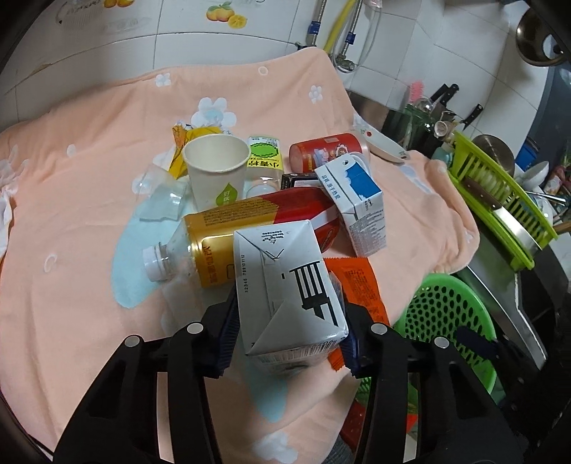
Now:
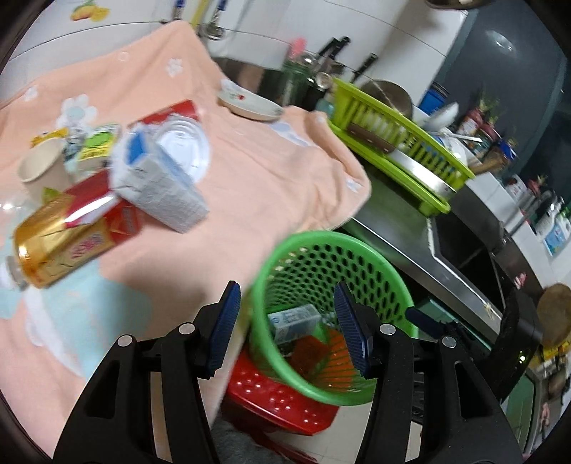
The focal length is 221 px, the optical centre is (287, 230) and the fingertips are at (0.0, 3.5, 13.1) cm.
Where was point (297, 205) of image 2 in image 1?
[435, 250]
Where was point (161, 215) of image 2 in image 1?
[358, 242]
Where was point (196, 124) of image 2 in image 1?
[363, 160]
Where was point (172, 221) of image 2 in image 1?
[361, 249]
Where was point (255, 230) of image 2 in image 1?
[411, 268]
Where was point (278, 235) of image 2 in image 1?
[424, 275]
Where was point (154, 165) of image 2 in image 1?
[381, 201]
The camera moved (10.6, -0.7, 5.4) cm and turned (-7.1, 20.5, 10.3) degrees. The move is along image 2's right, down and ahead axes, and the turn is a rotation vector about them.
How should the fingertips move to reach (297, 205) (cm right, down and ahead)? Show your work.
In image 1: (435, 250)
Lens distortion: too large to triangulate
Depth by eye ~ 31.4 cm
Right of the camera = (x - centre x) * depth / focal length = (297 - 287) * 31.4 / 221 = 1.4 cm
Down from the camera = (y - centre y) * depth / focal length = (205 - 230) * 31.4 / 221 = -3.6 cm
From the fingertips = (right, down, depth) - fingertips = (1.4, -3.6, 31.4) - (0.0, 3.5, 13.1) = (1.4, -7.1, 18.3) cm
Is that point where the fingertips would close? no
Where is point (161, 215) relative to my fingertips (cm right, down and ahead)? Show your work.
In image 1: (358, 242)
Lens distortion: too large to triangulate
Depth by eye ~ 17.8 cm
Right of the camera ~ -11.5 cm
Down from the camera ~ -1.4 cm
From the fingertips = (right, down, depth) - fingertips = (-11.5, -1.4, 17.8) - (0.0, 3.5, 13.1) = (-11.5, -4.9, 4.7) cm
Is that point where the fingertips would close? no
